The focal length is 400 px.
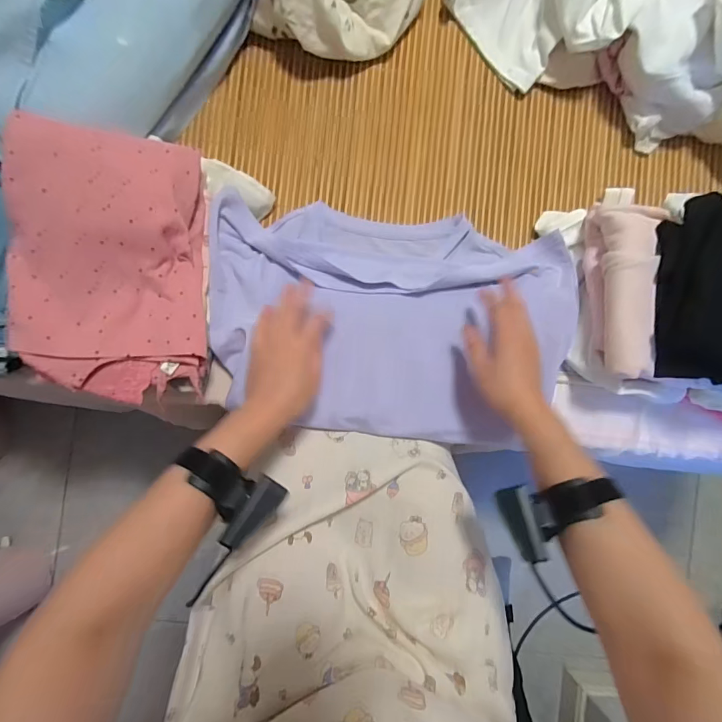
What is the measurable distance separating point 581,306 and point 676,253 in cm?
10.5

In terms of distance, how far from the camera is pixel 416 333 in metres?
0.516

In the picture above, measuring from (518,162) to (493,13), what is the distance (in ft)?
0.637

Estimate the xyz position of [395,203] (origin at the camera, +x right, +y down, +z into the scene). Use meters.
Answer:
(0.046, -0.207, 0.570)

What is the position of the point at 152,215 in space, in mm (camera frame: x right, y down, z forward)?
(-215, -147, 434)

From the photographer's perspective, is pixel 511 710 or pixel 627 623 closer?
pixel 627 623

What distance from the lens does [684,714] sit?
229 millimetres

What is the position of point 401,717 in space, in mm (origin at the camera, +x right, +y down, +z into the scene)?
(38, 330, 336)

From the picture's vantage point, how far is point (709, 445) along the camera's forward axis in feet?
1.737

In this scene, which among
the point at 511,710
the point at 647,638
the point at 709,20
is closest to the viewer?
the point at 647,638

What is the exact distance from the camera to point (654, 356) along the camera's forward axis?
17.71 inches

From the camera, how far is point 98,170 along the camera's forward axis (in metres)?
0.418

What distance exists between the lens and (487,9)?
59.6cm

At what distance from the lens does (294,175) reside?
558mm

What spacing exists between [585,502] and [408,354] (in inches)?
10.22

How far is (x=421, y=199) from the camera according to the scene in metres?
0.573

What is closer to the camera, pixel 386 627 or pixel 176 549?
pixel 176 549

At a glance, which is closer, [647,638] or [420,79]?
[647,638]

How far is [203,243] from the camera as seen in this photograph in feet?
1.602

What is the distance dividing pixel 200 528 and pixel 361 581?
9.20 inches

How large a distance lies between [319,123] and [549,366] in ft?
1.441

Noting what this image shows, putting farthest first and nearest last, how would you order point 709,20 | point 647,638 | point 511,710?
point 709,20
point 511,710
point 647,638

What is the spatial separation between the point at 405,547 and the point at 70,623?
332 millimetres
